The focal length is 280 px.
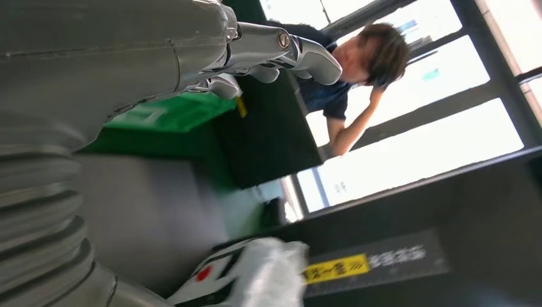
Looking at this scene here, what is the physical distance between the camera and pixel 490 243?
0.306 metres

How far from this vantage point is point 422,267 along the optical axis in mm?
328

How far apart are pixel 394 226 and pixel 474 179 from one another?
4.20 inches

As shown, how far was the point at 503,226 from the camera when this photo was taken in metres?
0.303

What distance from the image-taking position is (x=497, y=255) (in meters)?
0.302

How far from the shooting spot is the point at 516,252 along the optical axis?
297 millimetres

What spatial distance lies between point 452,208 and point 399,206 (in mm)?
58

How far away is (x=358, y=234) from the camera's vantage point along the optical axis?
0.360 m

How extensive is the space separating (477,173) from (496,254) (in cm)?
9.1

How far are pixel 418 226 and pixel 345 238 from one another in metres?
0.090

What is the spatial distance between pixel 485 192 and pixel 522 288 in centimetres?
10.4

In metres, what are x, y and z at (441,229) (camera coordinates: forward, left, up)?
(0.325, -0.201, -0.088)

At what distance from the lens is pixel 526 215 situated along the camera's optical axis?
0.298 m

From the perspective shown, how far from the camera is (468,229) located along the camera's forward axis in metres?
0.314

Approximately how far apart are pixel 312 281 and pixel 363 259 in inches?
2.99

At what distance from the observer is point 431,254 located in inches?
12.81

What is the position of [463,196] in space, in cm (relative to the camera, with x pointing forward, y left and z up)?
(32.0, -22.4, -4.7)

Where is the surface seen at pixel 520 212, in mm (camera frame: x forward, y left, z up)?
(300, -273, -62)
